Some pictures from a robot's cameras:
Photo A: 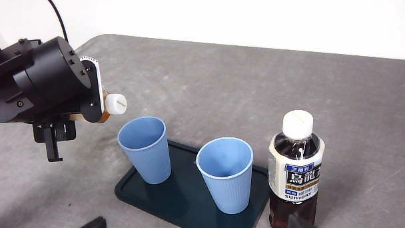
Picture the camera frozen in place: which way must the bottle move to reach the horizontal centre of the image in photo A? left
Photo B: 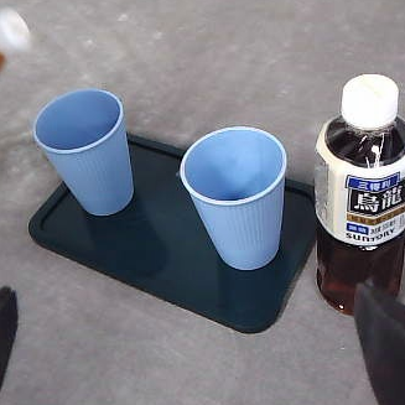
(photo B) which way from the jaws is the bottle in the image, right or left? right
